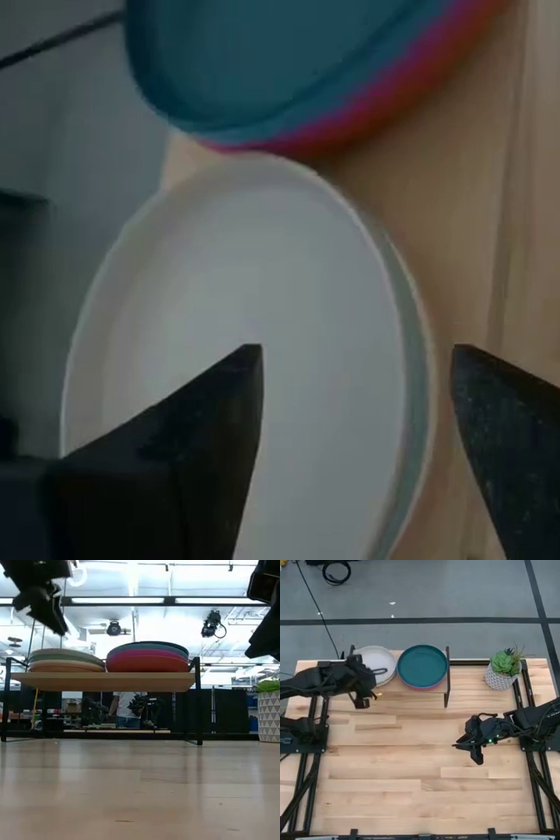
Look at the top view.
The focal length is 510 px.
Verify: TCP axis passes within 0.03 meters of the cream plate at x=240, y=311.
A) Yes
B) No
B) No
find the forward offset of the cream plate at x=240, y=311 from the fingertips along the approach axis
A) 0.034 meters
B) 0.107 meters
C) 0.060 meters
B) 0.107 meters
